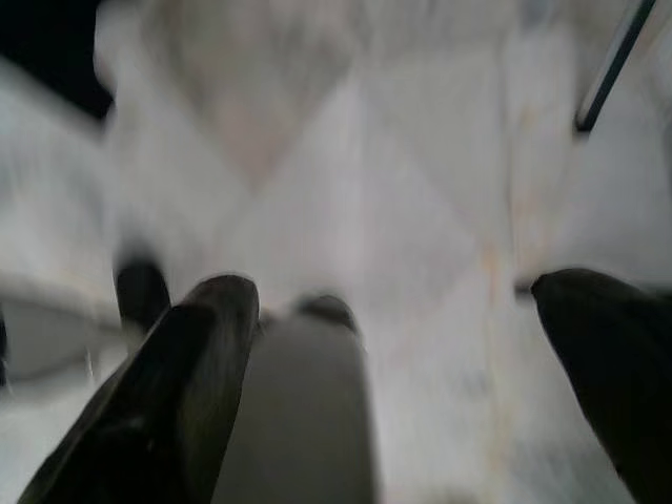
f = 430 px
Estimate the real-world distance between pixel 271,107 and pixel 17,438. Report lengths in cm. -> My estimate is 61.6 cm.
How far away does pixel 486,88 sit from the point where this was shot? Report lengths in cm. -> Its depth is about 64.7 cm.
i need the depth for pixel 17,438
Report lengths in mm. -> Depth: 623 mm.
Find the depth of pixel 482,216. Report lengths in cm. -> I'd say 64.1 cm.
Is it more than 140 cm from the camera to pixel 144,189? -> Nope.
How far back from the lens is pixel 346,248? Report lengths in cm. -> I'd estimate 63.6 cm.
